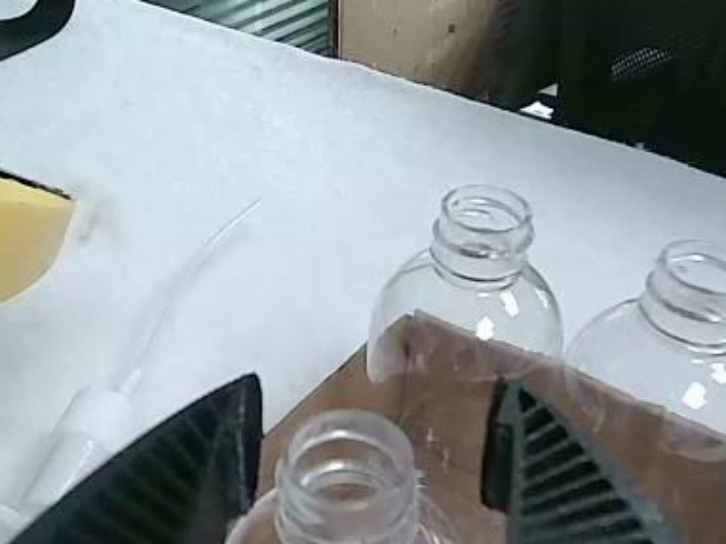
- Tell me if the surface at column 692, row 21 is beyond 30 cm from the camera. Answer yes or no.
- Yes.
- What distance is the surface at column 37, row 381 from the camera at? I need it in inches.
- About 11.2 in.
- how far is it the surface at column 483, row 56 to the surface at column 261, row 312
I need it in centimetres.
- About 112.2 cm.
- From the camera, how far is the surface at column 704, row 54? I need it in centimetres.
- About 54.6 cm.
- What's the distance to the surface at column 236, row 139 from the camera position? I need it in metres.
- About 0.403 m.
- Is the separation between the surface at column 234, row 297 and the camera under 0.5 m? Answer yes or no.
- Yes.
